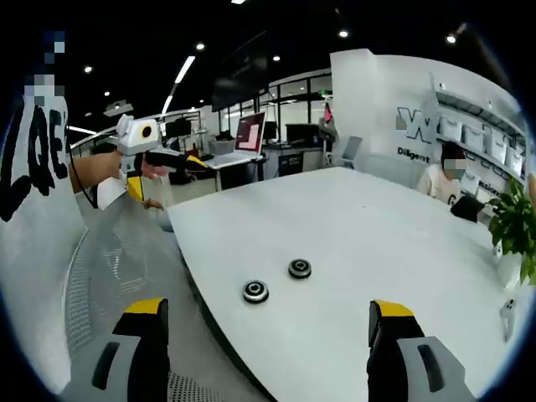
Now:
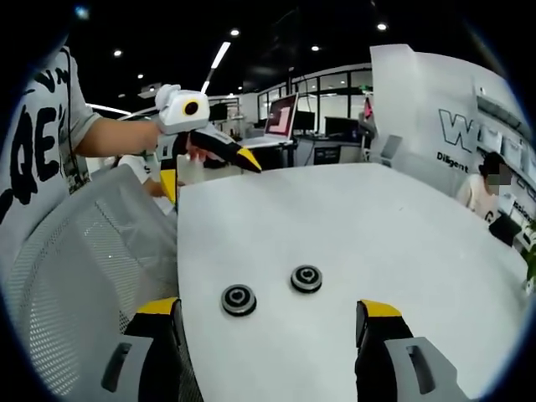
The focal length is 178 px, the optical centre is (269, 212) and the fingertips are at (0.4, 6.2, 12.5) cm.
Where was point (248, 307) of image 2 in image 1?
[263, 295]
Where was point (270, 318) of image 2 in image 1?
[281, 303]
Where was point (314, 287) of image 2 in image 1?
[306, 273]
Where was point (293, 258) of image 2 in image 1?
[285, 255]
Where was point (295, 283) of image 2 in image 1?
[292, 272]
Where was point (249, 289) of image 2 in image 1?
[263, 282]
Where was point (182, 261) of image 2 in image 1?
[194, 269]
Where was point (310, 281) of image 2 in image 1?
[303, 270]
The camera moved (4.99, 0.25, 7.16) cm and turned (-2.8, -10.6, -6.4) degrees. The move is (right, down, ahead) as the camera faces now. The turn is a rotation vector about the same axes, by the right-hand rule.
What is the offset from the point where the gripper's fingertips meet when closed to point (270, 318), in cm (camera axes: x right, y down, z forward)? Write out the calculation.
Same point in image 1: (281, 303)
Lens distortion: noticeable, but triangulation still works here
Without the rotation = (281, 303) rotated by (2.8, 10.6, 6.4) degrees = (304, 297)
Parallax in x = 304 - 270 = 34 px
Pixels from centre = 304 - 269 = 35 px
Depth = (focal length · move right - pixels from centre · move ahead) / parallax = (178 · 4.99 - 35 · 7.16) / 34 = (888.22 - 250.6) / 34 = 637.62 / 34 = 18.8 cm
Right of the camera ≈ 0.1 cm
Down from the camera ≈ 12.9 cm
Offset = (right, down, depth) - fingertips = (0.1, 12.9, 18.8) - (0.4, 6.2, 12.5) = (-0.3, 6.7, 6.3) cm
Between the fingers? no
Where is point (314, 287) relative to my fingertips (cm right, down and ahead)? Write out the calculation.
Same point in image 1: (306, 273)
Lens distortion: small
Without the rotation = (306, 273) rotated by (2.8, 10.6, 6.4) degrees = (334, 272)
Parallax in x = 334 - 314 = 20 px
Pixels from centre = 334 - 269 = 65 px
Depth = (focal length · move right - pixels from centre · move ahead) / parallax = (178 · 4.99 - 65 · 7.16) / 20 = (888.22 - 465.4) / 20 = 422.82 / 20 = 21.1 cm
Right of the camera ≈ 5.8 cm
Down from the camera ≈ 9.7 cm
Offset = (right, down, depth) - fingertips = (5.8, 9.7, 21.1) - (0.4, 6.2, 12.5) = (5.4, 3.5, 8.6) cm
Between the fingers? no
